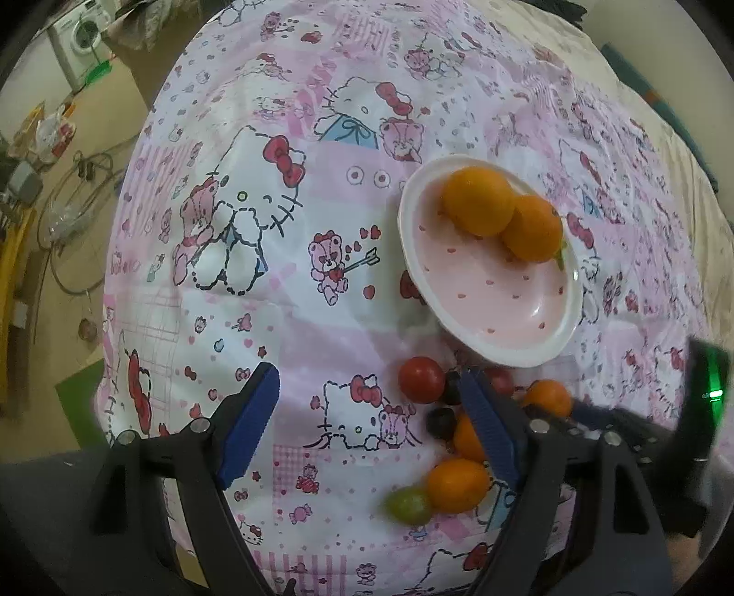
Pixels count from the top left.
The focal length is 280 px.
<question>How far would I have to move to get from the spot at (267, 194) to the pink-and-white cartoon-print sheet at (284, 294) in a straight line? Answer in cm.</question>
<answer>Somewhere around 7.5 centimeters.</answer>
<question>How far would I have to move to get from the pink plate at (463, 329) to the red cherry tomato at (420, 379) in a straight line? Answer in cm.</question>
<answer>Somewhere around 4.5 centimeters.</answer>
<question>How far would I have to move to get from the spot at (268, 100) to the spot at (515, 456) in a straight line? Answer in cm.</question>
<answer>Somewhere around 29.7 centimeters.</answer>
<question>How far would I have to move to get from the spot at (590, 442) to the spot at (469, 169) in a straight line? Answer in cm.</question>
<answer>Somewhere around 20.5 centimeters.</answer>
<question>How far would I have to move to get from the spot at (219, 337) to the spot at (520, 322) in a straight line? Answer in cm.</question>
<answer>Somewhere around 23.2 centimeters.</answer>
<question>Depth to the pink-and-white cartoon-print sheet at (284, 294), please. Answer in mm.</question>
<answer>I'd estimate 174 millimeters.</answer>
